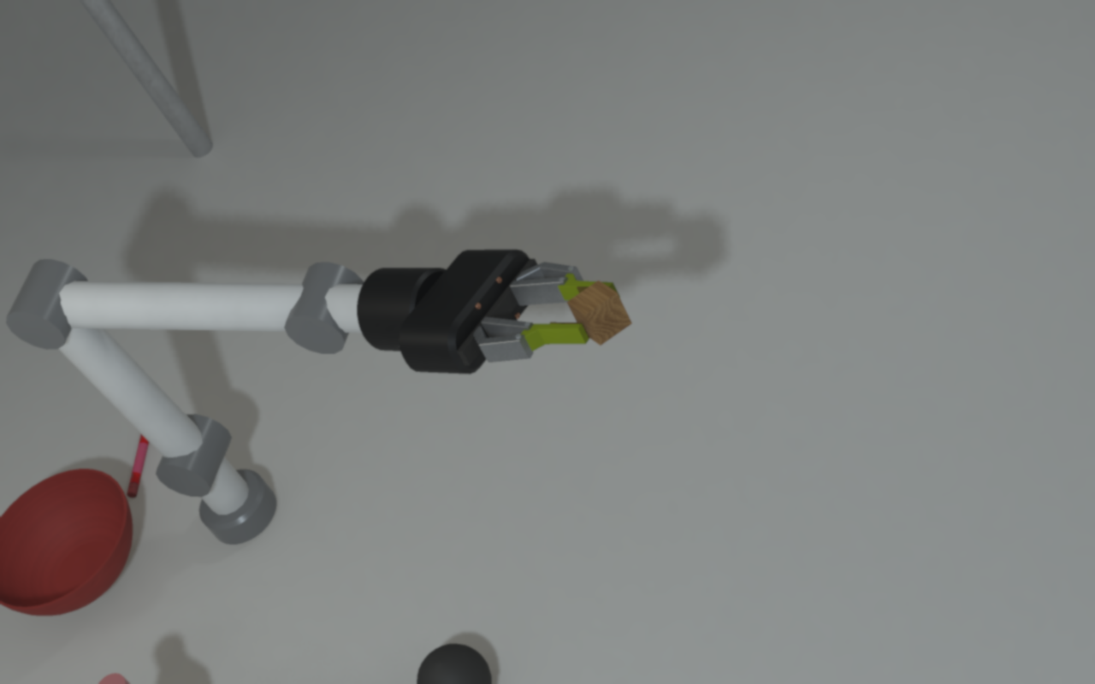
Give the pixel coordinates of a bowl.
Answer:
(63, 543)

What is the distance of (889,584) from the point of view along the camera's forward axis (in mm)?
1826

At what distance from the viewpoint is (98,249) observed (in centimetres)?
253.5

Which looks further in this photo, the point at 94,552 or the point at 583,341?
the point at 94,552

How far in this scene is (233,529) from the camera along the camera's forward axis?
83.63 inches

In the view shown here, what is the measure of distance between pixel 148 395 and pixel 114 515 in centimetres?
25.2

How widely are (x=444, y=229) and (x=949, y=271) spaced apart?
58.2 centimetres

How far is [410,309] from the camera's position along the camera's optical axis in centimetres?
178.6

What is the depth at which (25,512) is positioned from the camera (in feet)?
7.294

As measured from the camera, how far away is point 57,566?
2.221 m

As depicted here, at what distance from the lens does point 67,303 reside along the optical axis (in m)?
1.907

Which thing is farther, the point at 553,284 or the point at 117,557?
the point at 117,557

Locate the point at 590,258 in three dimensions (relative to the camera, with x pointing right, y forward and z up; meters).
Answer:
(0.045, 2.209, 0.086)

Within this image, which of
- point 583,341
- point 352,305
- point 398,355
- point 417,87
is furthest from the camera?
point 417,87

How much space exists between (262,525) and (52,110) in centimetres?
85.7

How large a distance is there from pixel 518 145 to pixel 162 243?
449mm

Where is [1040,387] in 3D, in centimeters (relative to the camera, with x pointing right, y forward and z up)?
(43.6, 189.3, -4.0)

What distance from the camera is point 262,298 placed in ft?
6.183
